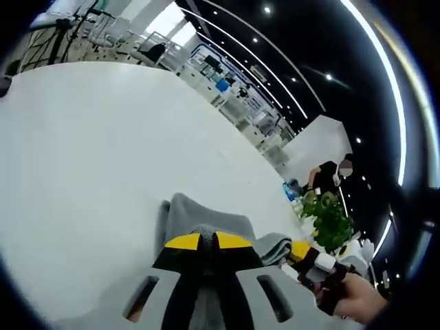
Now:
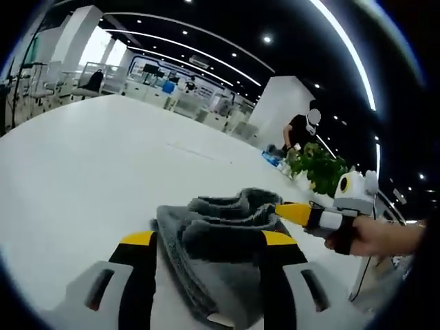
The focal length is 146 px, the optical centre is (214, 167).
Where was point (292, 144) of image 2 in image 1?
[314, 187]
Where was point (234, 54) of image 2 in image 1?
[293, 79]
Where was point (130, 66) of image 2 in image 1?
[193, 51]
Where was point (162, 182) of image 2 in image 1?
[187, 173]
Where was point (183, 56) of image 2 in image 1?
[246, 61]
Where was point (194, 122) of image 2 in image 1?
[235, 129]
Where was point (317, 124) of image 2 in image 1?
[344, 177]
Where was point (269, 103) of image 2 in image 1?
[308, 138]
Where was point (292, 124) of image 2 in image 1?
[322, 167]
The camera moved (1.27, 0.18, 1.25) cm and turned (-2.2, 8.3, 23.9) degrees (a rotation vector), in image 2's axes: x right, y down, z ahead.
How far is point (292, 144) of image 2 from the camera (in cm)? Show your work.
Match in image 1: (314, 187)
Lens distortion: too large to triangulate
Estimated depth ~ 151.9 cm
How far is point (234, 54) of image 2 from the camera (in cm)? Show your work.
Match in image 1: (293, 79)
Lens distortion: too large to triangulate
Estimated depth ~ 361.5 cm
